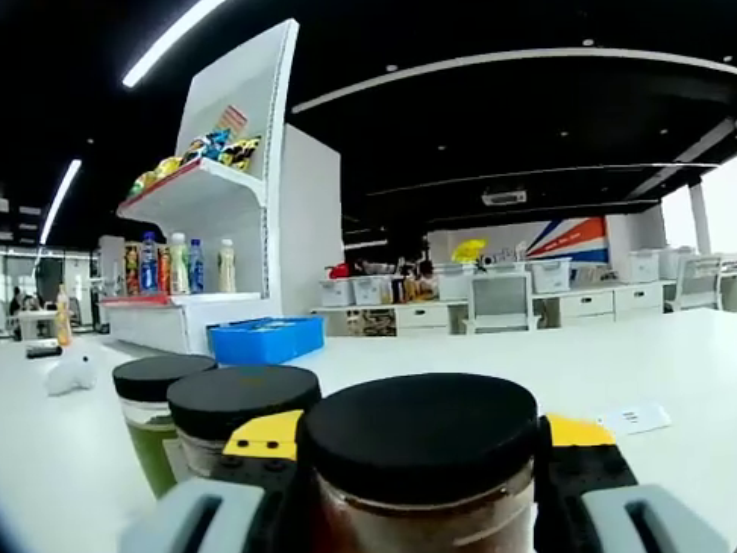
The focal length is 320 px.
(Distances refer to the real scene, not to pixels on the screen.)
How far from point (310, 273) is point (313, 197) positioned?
796 mm

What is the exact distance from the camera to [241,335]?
0.685m

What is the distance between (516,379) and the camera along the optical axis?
438 millimetres

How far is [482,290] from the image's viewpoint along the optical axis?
208.9 centimetres

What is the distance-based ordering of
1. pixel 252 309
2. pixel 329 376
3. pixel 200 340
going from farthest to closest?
pixel 252 309 > pixel 200 340 > pixel 329 376

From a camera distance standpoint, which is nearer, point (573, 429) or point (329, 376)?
point (573, 429)

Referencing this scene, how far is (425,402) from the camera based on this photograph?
4.33 inches

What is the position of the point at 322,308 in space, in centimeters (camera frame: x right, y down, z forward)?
(-40.2, 27.3, 274.3)

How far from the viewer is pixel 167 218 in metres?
1.135

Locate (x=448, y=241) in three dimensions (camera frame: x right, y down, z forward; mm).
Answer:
(1678, -740, 6608)

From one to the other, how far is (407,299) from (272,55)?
198.9 centimetres

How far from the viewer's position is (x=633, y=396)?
26.8cm

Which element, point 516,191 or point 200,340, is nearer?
point 200,340

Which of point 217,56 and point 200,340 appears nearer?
point 200,340

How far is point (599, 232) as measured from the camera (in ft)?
16.936

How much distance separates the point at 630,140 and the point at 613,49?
7.166 ft

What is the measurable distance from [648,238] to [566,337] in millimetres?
6584

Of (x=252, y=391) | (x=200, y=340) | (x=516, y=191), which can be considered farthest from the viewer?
(x=516, y=191)

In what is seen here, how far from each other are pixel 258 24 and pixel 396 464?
2696mm

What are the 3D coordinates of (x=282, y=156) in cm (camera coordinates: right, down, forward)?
(-84.6, -111.3, 282.5)

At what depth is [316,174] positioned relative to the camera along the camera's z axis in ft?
10.800

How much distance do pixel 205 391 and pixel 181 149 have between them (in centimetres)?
160.4

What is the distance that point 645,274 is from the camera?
1651 mm
